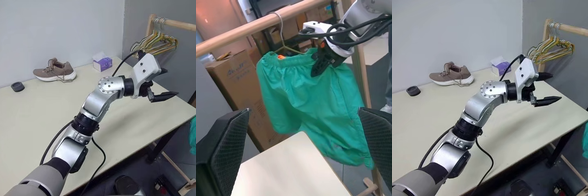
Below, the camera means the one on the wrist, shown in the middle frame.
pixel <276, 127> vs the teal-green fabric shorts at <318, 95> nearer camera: The teal-green fabric shorts at <318, 95>
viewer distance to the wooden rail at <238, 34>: 35 cm
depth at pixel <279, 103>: 53 cm
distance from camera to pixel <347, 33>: 31 cm
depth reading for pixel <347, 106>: 43 cm
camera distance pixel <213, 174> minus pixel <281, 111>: -48 cm
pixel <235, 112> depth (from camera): 9 cm
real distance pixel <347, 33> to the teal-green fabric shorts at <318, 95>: 19 cm
